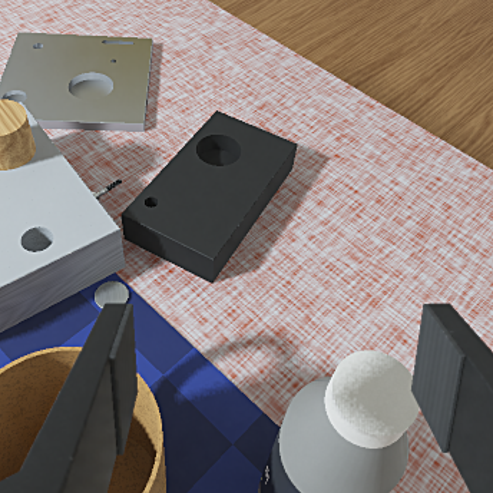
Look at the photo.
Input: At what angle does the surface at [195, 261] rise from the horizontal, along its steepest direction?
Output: Roughly 90°.
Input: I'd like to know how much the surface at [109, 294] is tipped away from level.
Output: Roughly 0°.
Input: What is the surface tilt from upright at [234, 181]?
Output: Roughly 90°.
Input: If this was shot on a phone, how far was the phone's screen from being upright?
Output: Roughly 53°.
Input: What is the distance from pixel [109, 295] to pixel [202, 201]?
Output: Roughly 4 inches.
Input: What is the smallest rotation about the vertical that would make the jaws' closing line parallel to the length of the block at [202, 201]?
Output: Roughly 61°.
